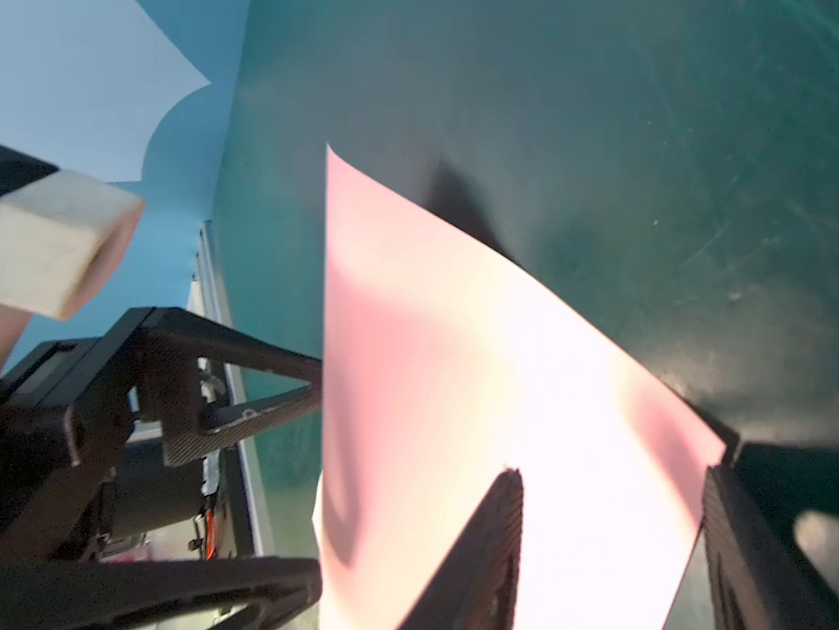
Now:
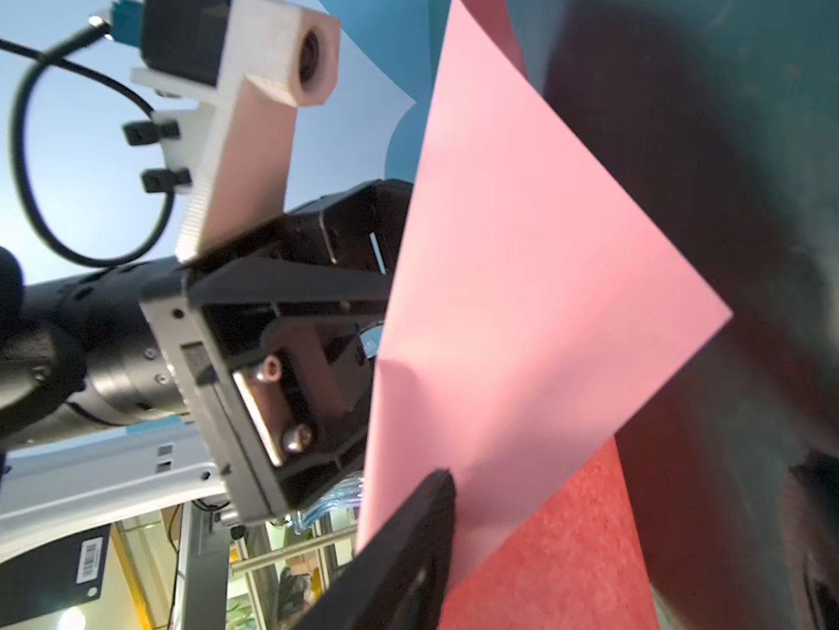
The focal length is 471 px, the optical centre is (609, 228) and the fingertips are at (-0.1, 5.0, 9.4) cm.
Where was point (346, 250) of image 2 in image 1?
[95, 431]
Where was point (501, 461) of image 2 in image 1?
out of view
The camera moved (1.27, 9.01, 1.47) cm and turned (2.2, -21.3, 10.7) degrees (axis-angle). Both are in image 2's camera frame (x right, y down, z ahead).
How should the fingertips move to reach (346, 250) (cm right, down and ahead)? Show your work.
In image 1: (95, 431)
Lens distortion: small
With the camera's turn undone = (95, 431) rotated by (-2.2, 21.3, -10.7) degrees = (405, 459)
Parallax in y = 459 - 250 = 209 px
Pixels from centre = 459 - 228 = 231 px
Depth = (focal length × move down - pixels from centre × move ahead) / parallax = (471 × 9.01 - 231 × 1.47) / 209 = (4243.71 - 339.57) / 209 = 3904.14 / 209 = 18.7 cm
Right of the camera = (x - centre x) × depth / focal length = (346 - 609) × 18.7 / 471 = -10.4 cm
Down from the camera = (y - centre y) × depth / focal length = (250 - 228) × 18.7 / 471 = 0.9 cm
Offset = (right, down, depth) - fingertips = (-10.4, 0.9, 18.7) - (-0.1, 5.0, 9.4) = (-10.3, -4.1, 9.3) cm
Between the fingers? no
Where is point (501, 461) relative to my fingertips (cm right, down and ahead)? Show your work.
In image 1: out of view, so can't triangulate
Depth ≈ 9.8 cm
Right of the camera ≈ -2.3 cm
Down from the camera ≈ 4.6 cm
Offset = (right, down, depth) - fingertips = (-2.3, 4.6, 9.8) - (-0.1, 5.0, 9.4) = (-2.2, -0.4, 0.4) cm
Between the fingers? maybe
